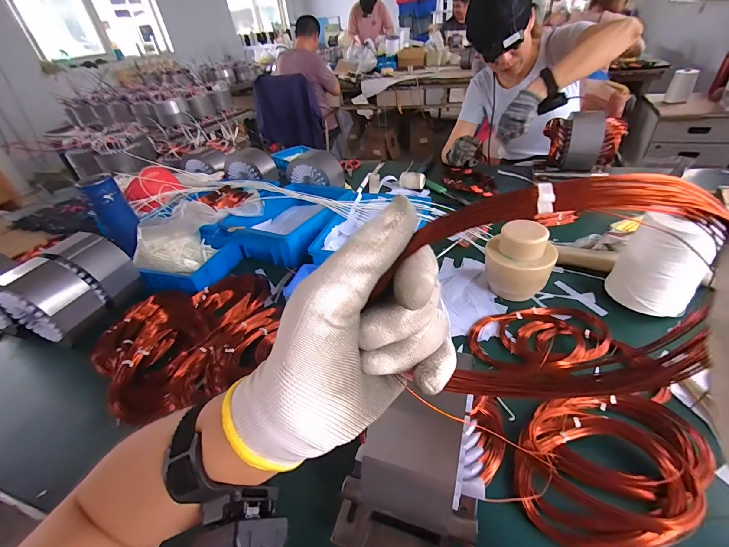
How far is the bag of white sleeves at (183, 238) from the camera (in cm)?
71.1
